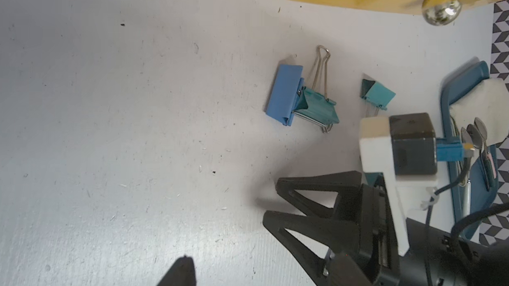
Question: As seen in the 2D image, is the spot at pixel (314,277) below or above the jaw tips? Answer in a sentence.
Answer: In the 2D image, the spot at pixel (314,277) is below the jaw tips.

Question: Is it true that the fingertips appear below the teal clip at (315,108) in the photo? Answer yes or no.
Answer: Yes.

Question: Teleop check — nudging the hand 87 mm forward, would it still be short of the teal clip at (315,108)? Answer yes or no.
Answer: Yes.

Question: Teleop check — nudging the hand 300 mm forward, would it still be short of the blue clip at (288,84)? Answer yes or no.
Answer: No.

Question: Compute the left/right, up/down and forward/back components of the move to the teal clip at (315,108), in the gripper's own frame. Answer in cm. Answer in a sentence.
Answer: Measured from the fingertips in gripper coordinates, the teal clip at (315,108) lies 7.0 cm right, 4.5 cm down and 19.9 cm forward.

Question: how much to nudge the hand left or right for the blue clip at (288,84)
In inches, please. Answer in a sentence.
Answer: The left/right gap between the gripper fingers and the blue clip at (288,84) measures 1.5 in right.

